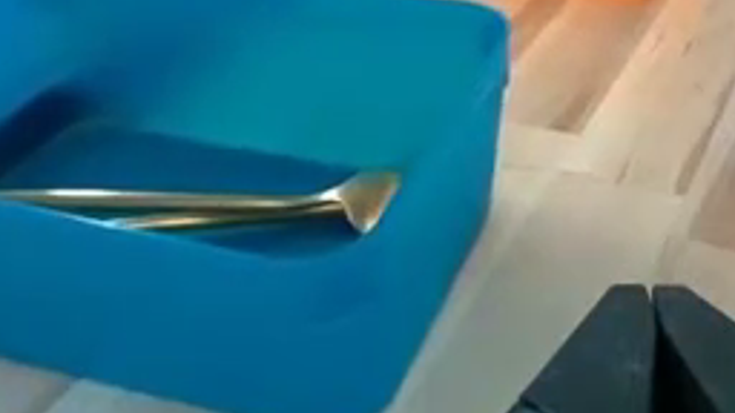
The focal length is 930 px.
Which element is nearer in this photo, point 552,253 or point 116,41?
point 552,253

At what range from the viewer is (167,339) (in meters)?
0.240

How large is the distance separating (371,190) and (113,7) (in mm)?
122

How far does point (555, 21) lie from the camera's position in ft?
1.354

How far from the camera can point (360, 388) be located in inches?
9.45

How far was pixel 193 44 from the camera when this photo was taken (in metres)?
0.347

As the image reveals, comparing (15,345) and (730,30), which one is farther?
(730,30)

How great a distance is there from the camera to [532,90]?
0.368 meters

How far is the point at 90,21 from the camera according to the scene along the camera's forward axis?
0.360m

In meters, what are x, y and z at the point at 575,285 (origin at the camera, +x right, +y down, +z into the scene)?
(0.063, 0.024, 0.278)

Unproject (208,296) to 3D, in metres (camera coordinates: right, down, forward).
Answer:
(-0.034, 0.020, 0.219)

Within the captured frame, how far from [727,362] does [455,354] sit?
0.616 ft

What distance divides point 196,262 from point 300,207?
0.099 meters

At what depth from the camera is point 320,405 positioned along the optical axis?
0.785 ft

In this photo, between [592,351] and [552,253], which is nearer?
[592,351]

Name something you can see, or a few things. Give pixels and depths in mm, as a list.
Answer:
- gold spoon [190,207]: 314 mm

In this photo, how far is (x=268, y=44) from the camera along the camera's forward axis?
332 mm

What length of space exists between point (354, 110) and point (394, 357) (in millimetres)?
111
